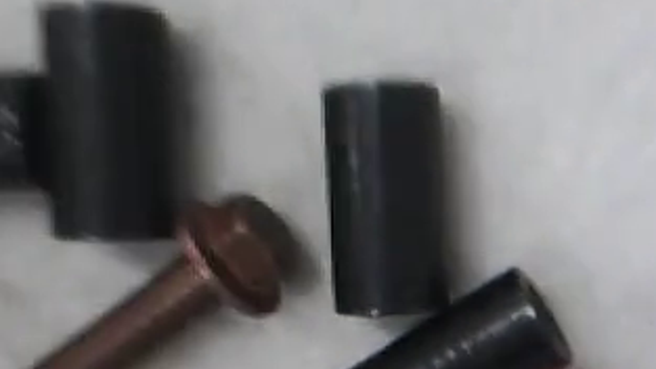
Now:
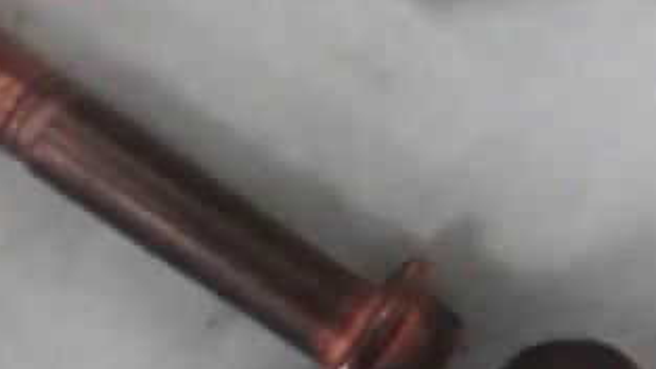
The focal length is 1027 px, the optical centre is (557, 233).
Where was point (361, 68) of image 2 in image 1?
out of view
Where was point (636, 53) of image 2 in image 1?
out of view
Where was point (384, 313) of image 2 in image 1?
out of view
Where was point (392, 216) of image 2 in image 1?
out of view
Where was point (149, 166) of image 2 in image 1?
out of view
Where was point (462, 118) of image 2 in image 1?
out of view
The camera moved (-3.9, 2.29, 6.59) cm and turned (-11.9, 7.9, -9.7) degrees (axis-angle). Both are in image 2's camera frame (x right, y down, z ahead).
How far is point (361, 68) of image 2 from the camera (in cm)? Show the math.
Match in image 1: out of view, so can't triangulate
Depth by eye ≈ 11.8 cm
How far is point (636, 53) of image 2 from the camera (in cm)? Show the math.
Match in image 1: out of view, so can't triangulate
Depth by eye ≈ 12.1 cm
